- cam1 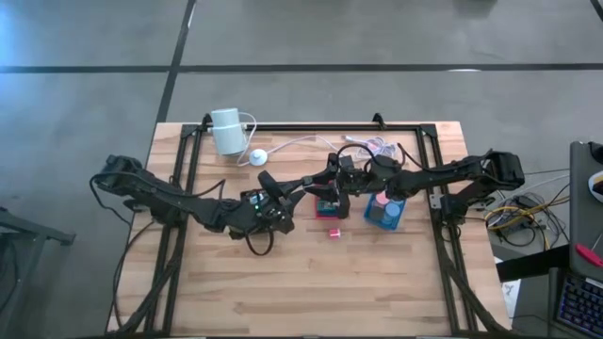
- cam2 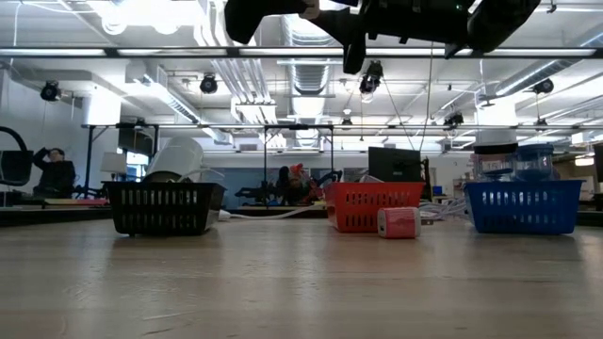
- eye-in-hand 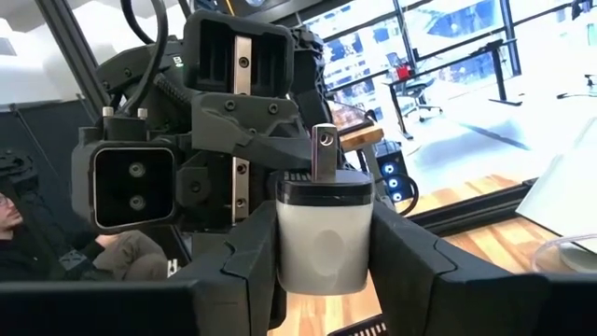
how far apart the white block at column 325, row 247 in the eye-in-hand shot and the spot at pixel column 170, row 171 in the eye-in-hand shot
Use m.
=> 0.106
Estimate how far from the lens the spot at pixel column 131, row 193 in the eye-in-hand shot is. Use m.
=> 0.153
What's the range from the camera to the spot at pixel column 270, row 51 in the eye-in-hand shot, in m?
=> 0.164
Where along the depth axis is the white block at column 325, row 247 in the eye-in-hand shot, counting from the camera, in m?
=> 0.092
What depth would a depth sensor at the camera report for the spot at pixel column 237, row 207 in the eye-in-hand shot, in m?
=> 0.164
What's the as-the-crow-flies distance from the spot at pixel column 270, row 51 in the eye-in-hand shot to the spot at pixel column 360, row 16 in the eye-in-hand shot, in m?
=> 3.802
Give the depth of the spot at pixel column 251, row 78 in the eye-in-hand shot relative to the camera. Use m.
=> 0.160
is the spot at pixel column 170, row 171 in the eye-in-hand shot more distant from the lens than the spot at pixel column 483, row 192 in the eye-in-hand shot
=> No
